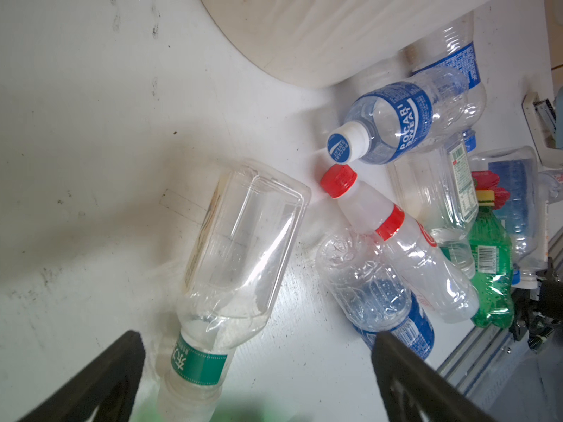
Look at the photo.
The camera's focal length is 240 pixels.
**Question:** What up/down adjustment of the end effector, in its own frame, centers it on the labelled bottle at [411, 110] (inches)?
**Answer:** Go 2.7 inches up.

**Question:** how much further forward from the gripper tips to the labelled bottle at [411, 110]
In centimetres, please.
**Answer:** The labelled bottle at [411, 110] is 14.7 centimetres ahead.

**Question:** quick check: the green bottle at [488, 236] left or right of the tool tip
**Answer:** Confirmed: right.

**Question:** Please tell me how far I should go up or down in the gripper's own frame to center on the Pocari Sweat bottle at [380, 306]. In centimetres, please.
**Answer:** It's 6.5 centimetres down.

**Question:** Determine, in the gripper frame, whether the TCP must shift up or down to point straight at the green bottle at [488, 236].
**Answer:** It's down.

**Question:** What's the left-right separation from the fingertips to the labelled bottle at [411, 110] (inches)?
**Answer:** Best guess: 5.0 inches right.

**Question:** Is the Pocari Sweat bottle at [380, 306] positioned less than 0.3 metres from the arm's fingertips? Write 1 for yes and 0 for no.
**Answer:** 1

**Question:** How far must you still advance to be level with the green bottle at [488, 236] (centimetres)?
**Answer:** Looks like 18.1 centimetres.

